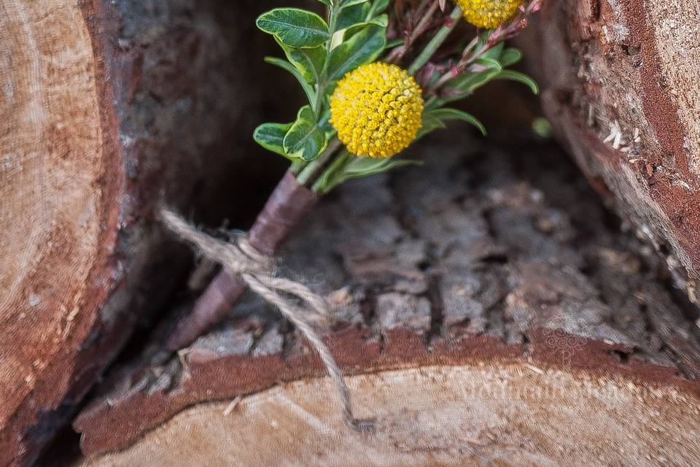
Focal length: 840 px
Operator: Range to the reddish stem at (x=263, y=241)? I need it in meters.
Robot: 0.256
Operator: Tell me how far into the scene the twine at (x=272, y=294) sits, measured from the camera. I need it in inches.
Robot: 9.7
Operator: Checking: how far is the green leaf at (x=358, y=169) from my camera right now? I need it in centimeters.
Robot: 24.9
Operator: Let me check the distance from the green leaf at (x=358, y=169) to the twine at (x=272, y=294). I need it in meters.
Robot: 0.045
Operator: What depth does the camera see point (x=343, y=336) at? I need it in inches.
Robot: 9.6
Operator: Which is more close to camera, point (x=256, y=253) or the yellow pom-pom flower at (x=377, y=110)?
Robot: yellow pom-pom flower at (x=377, y=110)
